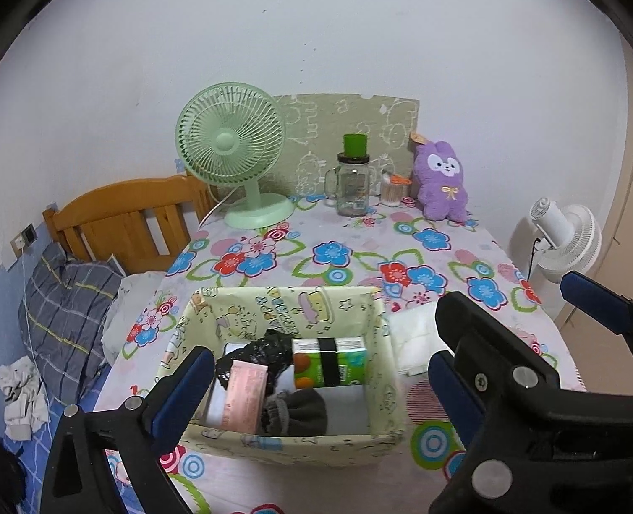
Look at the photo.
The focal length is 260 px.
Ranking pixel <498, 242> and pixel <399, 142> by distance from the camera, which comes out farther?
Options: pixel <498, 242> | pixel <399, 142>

pixel <498, 242>

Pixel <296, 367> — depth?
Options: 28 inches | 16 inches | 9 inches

9 inches

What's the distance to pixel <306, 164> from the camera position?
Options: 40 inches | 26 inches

26 inches

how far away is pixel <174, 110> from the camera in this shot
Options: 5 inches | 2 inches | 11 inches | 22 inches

22 inches

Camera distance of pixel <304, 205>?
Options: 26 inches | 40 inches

26 inches

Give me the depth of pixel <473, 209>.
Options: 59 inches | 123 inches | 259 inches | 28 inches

28 inches

